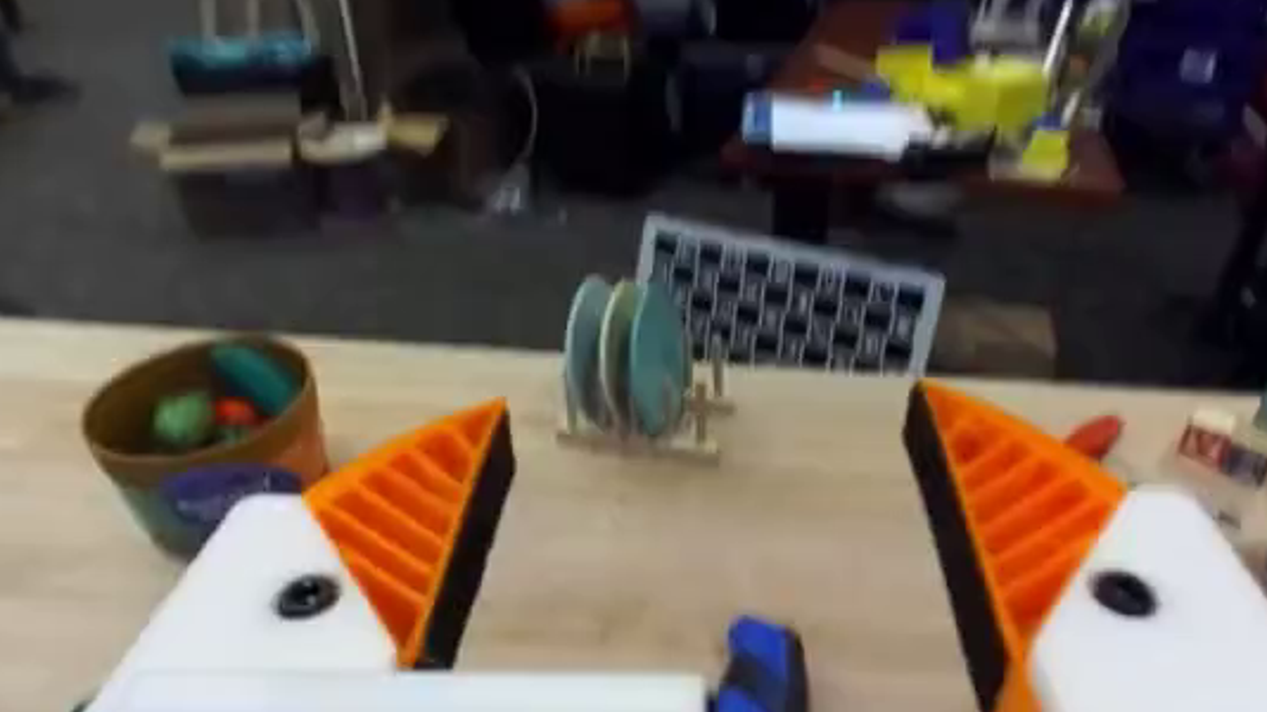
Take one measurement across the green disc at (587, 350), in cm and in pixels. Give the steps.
Actual size ≈ 10.9 cm
Opposite edges: (586, 416), (589, 276)
Size in pixels = √((589 − 586)² + (416 − 276)²) = 140 px
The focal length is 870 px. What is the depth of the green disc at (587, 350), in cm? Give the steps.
Distance = focal length × actual size / size in pixels = 870 × 10.9 / 140 = 67.7 cm
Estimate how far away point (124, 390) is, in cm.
58.2
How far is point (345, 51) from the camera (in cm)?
374.0
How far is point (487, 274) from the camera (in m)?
2.978
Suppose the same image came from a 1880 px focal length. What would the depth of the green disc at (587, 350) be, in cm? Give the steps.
Distance = focal length × actual size / size in pixels = 1880 × 10.9 / 140 = 146.4 cm
